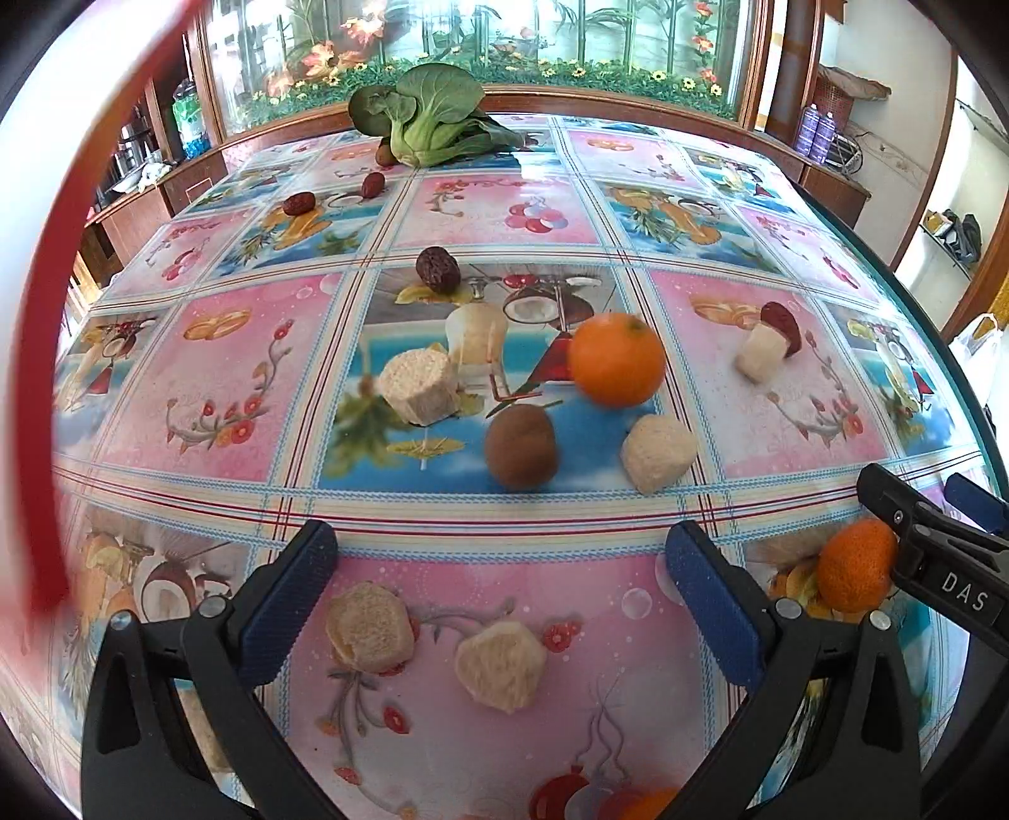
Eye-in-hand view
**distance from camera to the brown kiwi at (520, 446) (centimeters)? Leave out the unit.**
11.3

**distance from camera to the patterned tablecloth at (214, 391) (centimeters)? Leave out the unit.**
14.6

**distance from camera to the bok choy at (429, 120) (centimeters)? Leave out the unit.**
26.1

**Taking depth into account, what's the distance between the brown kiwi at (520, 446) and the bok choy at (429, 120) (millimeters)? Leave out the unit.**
311

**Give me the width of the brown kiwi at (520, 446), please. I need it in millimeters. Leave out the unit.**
22

